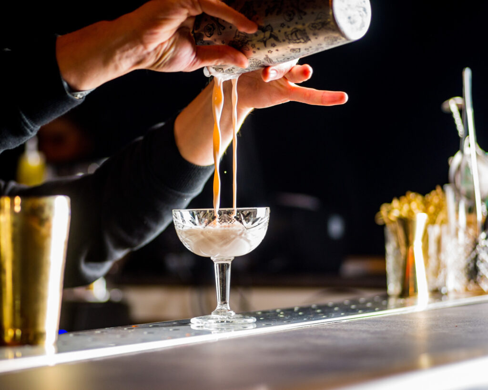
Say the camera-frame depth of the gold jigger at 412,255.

Approx. 1244 millimeters.

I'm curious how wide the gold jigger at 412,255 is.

Approx. 37 millimeters.

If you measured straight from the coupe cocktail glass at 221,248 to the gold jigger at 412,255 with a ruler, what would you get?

Approx. 431 millimeters.

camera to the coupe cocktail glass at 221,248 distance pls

Approx. 910 millimeters.

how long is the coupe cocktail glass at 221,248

Approx. 123 millimeters.

